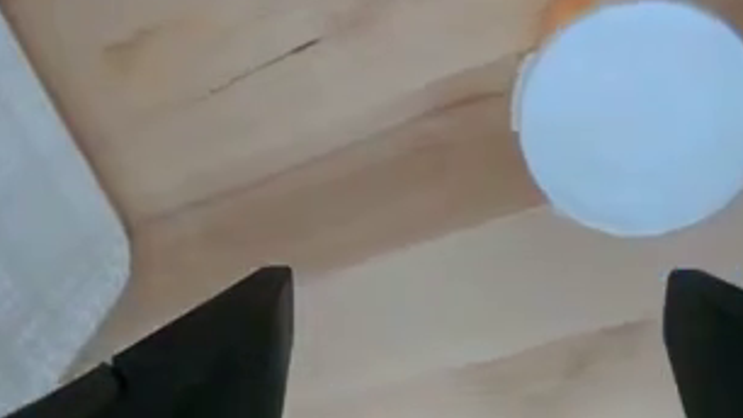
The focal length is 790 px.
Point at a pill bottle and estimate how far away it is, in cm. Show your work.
Location: (644, 110)
Edges: (583, 225), (694, 4)
Apparent span = sqrt((694 - 583)^2 + (225 - 4)^2) = 247 px
True span ≈ 4.6 cm
Distance from the camera = focal length * true span / apparent span = 790 * 4.6 / 247 = 14.7 cm
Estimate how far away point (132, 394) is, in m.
0.07
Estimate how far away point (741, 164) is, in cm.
14.7
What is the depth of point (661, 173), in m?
0.15
